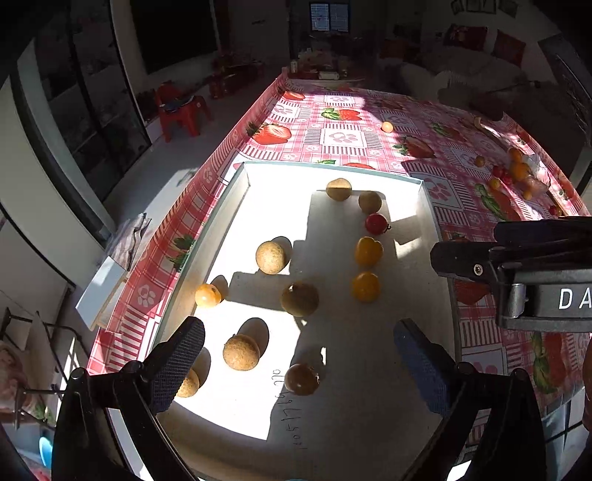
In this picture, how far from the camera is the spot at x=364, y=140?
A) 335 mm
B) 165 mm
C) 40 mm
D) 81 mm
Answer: A) 335 mm
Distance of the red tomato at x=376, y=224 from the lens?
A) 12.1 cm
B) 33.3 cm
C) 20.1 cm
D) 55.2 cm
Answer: C) 20.1 cm
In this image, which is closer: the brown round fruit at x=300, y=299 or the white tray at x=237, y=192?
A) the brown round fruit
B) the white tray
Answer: A) the brown round fruit
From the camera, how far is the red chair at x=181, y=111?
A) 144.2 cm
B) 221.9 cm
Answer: A) 144.2 cm
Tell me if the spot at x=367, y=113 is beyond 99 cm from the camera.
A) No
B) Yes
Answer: A) No
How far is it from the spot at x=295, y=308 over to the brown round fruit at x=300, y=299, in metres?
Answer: 0.007 m
